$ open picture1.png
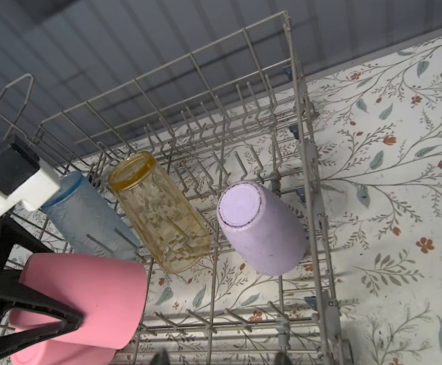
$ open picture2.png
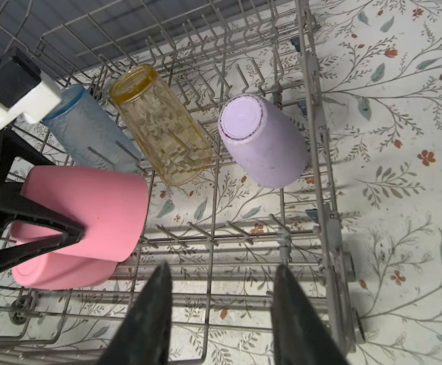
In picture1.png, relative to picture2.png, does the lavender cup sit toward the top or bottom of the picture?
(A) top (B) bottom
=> B
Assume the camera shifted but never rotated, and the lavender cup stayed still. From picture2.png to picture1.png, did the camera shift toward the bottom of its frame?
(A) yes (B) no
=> B
